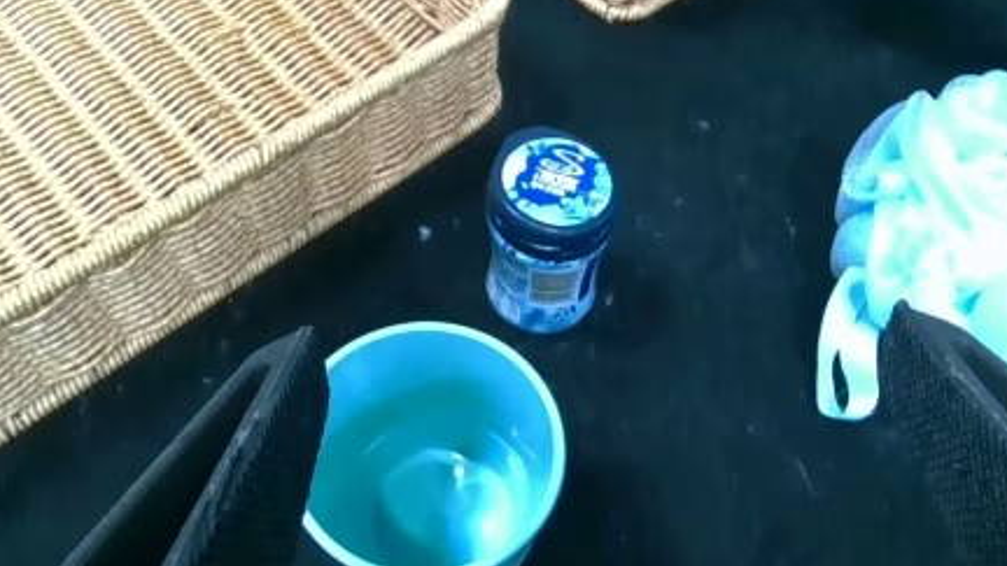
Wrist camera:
Farther one, the wicker basket seen at (108, 117) or the teal cup?
Answer:
the wicker basket
Judging by the image, how wide do you think the small blue-lidded jar is?
Answer:
about 4.4 cm
